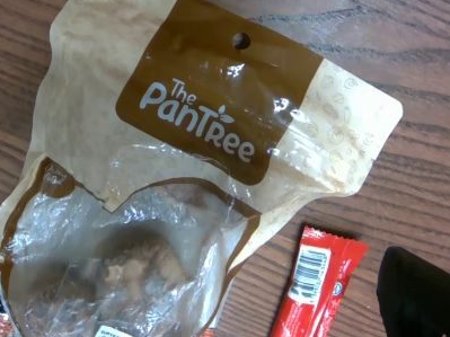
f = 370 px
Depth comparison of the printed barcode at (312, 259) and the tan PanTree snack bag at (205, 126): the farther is the printed barcode.
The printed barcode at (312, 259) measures 1.5 centimetres across.
